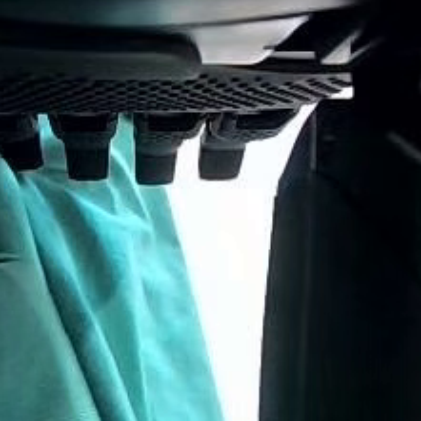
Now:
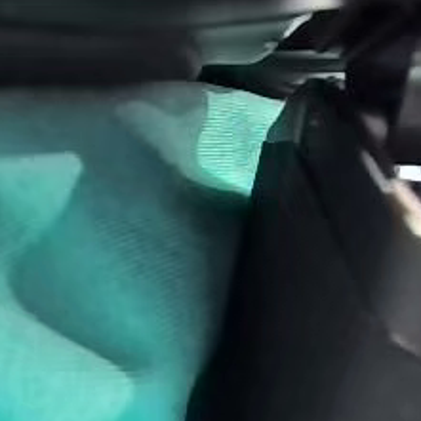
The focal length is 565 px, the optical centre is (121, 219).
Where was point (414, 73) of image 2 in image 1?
moved
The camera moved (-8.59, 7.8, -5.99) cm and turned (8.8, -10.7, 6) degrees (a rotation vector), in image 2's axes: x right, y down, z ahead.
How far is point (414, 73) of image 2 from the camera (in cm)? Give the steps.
In image 1: it moved, so can't triangulate
Depth by eye ≈ 5.2 cm
